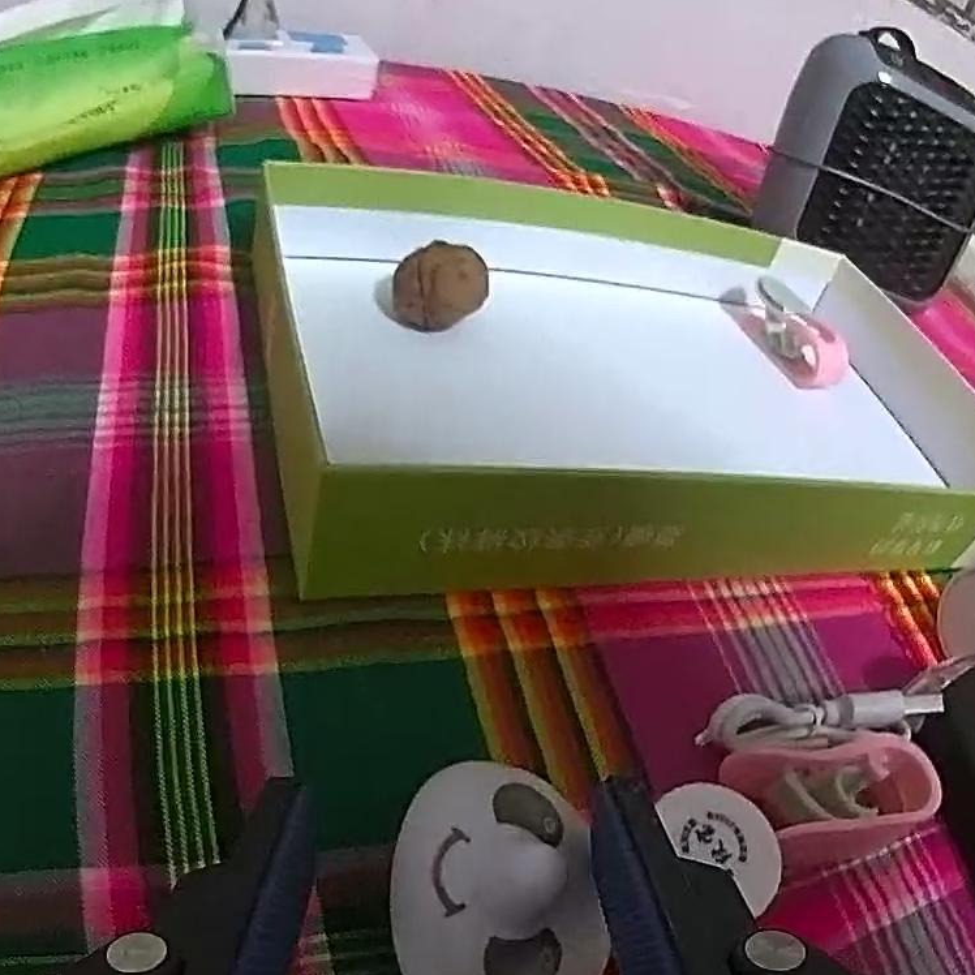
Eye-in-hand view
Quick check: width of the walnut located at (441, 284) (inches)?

1.1 inches

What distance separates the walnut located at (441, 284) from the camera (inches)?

8.5 inches

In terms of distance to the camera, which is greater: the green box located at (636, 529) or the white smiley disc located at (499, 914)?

The green box

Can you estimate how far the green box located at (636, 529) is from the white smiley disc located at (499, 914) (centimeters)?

8.9 centimeters

